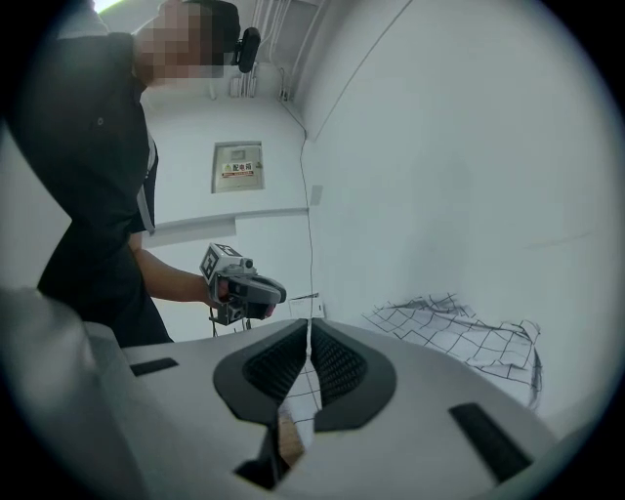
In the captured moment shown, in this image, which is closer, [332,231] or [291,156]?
[332,231]

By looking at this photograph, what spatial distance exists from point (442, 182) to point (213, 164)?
5.516ft

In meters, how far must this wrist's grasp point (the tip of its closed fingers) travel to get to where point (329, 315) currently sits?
1.33

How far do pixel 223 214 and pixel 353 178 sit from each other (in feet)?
3.50

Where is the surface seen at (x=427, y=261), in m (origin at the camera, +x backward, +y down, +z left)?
(-0.507, 0.046, -0.466)

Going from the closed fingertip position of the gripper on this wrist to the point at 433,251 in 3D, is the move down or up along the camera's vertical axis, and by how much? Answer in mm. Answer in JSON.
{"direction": "up", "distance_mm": 47}

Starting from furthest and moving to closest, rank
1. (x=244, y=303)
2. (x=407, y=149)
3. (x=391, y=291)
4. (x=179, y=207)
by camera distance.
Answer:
1. (x=179, y=207)
2. (x=391, y=291)
3. (x=407, y=149)
4. (x=244, y=303)

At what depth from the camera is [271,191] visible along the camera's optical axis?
1268mm

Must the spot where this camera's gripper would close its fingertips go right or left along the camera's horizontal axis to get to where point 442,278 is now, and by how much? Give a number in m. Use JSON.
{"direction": "right", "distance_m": 0.502}

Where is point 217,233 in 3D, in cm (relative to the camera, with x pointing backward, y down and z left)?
(-123.4, -14.8, 87.9)

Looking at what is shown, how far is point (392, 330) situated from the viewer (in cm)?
44.3

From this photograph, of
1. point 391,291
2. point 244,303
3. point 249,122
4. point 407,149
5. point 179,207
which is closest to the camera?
point 244,303

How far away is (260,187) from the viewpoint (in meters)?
1.27

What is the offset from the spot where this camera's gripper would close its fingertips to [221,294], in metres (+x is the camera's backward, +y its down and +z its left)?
(-0.137, 0.030, 0.162)

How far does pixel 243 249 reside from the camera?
1205 mm

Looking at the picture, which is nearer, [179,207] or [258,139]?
[179,207]

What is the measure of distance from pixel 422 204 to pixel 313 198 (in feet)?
3.17

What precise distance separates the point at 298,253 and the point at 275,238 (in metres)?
0.24

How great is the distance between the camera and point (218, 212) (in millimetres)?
1117

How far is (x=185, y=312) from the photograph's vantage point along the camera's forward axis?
1.04m

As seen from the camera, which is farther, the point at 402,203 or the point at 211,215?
the point at 211,215

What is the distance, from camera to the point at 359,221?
2.823 feet

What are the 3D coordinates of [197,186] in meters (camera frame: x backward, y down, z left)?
(-1.068, -0.572, 1.020)

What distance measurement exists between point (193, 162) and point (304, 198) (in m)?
1.14

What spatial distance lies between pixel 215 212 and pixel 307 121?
136.3 cm

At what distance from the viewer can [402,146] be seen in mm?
525

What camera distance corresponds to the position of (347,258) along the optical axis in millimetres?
1001
